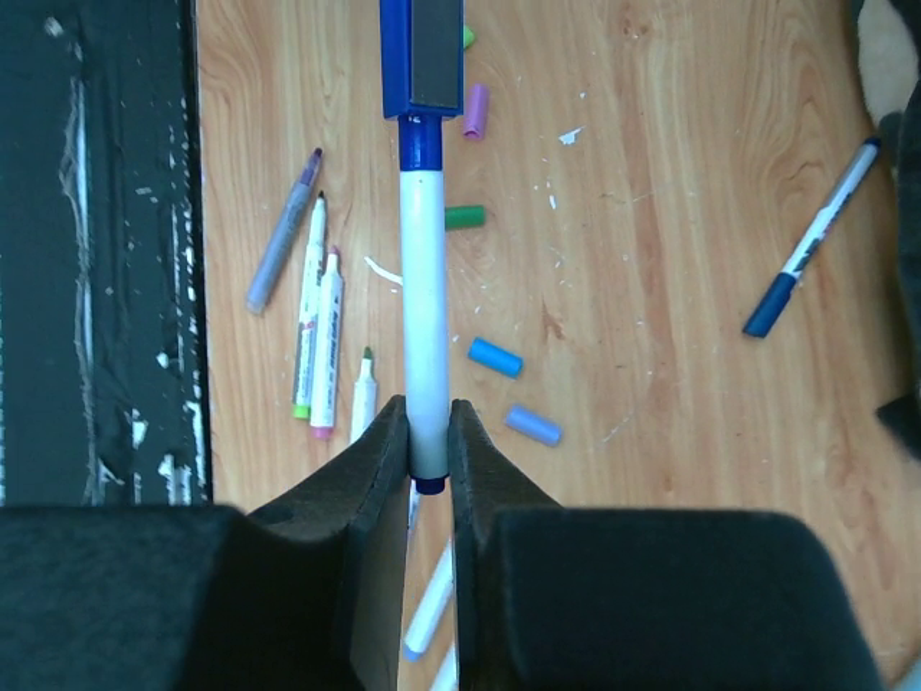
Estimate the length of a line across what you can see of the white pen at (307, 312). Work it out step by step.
Physical size ≈ 13.1 cm
Edges: (299, 417), (318, 195)
Size in pixels = √((318 − 299)² + (417 − 195)²) = 223 px
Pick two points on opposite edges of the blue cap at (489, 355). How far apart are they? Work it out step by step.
Physical size ≈ 3.1 cm
Edges: (470, 346), (519, 369)
Size in pixels = √((519 − 470)² + (369 − 346)²) = 54 px
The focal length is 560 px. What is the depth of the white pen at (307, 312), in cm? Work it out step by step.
Depth = focal length × physical size ÷ size in pixels = 560 × 13.1 ÷ 223 = 32.9 cm
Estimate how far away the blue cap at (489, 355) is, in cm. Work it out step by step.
Depth = focal length × physical size ÷ size in pixels = 560 × 3.1 ÷ 54 = 32.1 cm
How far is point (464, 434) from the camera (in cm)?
11.6
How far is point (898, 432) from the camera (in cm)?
31.2
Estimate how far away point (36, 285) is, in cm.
33.2
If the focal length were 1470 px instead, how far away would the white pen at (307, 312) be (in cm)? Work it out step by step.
Depth = focal length × physical size ÷ size in pixels = 1470 × 13.1 ÷ 223 = 86.4 cm
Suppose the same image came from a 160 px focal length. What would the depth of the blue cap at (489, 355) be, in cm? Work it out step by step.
Depth = focal length × physical size ÷ size in pixels = 160 × 3.1 ÷ 54 = 9.2 cm
